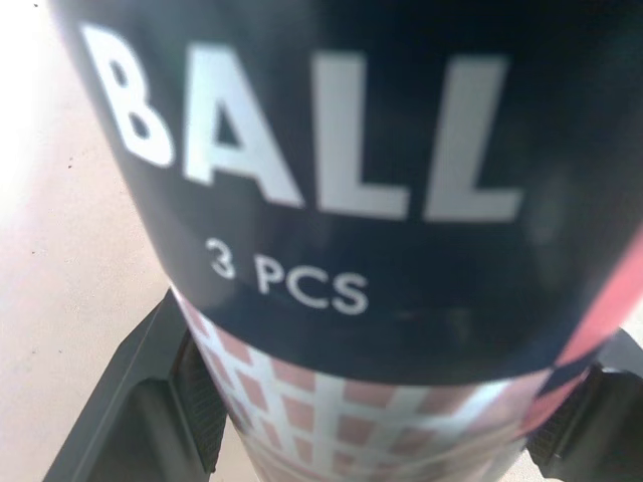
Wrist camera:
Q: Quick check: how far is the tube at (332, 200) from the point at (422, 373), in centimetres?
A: Roughly 3.6 centimetres
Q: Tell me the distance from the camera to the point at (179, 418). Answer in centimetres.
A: Roughly 6.4 centimetres
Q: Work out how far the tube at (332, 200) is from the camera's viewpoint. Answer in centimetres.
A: Roughly 5.6 centimetres
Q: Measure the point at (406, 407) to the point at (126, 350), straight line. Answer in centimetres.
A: Roughly 5.1 centimetres
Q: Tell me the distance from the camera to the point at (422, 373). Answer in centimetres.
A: Roughly 6.9 centimetres
